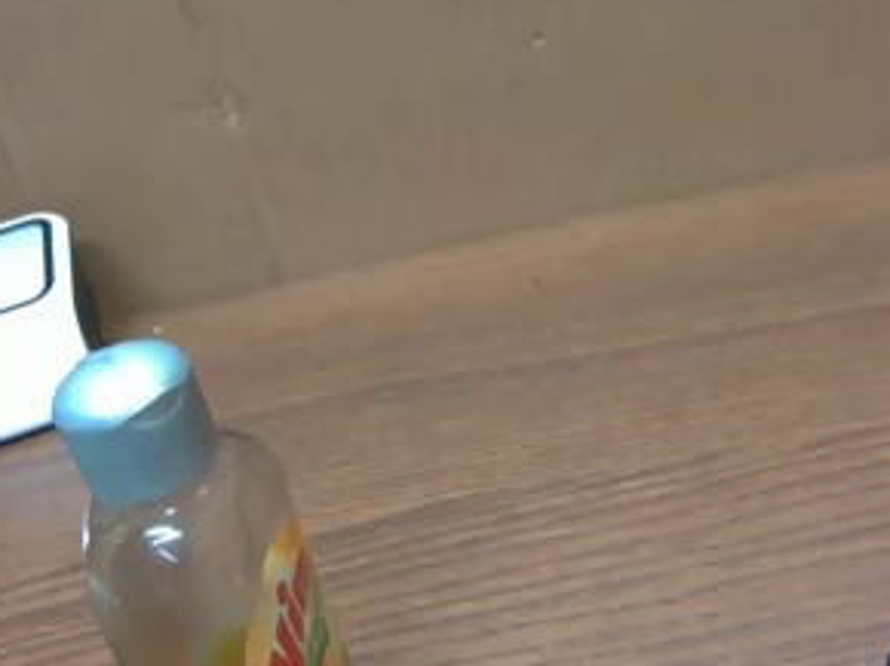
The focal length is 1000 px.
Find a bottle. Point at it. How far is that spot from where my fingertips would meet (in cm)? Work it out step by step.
Where the fingertips would meet: pixel (413, 647), depth ≈ 9.5 cm
Bottle: pixel (222, 633), depth ≈ 22.2 cm
Forward = object depth − fingertip depth = 22.2 − 9.5 = 12.7 cm
Right of the fingertips ≈ -4.3 cm
Down from the fingertips ≈ 4.4 cm
Distance = √(forward² + right² + down²) = √(12.7² + (-4.3)² + 4.4²) = 14.1 cm
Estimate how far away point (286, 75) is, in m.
0.600
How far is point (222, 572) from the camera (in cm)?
22.0
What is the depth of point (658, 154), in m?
0.606
